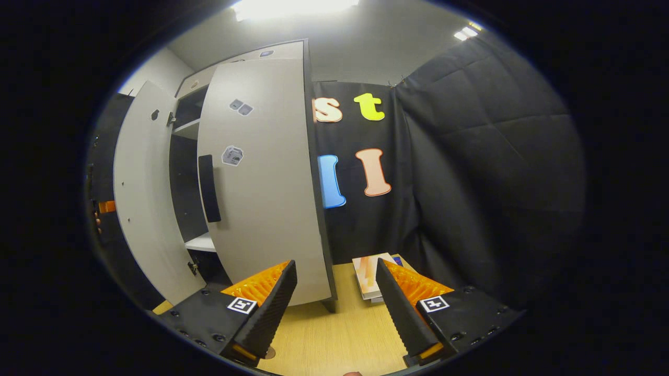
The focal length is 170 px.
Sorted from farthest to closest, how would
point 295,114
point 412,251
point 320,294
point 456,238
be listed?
point 412,251 → point 456,238 → point 320,294 → point 295,114

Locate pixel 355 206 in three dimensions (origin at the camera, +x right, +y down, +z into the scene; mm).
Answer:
(115, 93, 930)

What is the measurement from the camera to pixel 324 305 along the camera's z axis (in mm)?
472

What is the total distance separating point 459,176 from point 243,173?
2.977ft

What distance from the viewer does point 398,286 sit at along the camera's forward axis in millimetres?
93

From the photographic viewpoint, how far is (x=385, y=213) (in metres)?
0.976

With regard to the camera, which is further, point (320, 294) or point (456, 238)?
point (456, 238)

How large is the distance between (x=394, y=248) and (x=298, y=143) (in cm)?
96.1

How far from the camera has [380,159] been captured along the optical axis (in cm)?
97.2

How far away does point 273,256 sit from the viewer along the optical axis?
37.2 cm

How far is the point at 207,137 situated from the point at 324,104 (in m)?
0.808

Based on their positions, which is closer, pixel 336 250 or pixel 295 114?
pixel 295 114

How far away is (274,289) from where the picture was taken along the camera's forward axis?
0.300ft

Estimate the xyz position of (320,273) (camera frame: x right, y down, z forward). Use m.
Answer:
(-0.039, 0.257, 0.409)

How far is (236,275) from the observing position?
347 mm

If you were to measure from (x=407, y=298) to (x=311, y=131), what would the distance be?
38.6 centimetres

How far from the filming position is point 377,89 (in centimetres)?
101.0
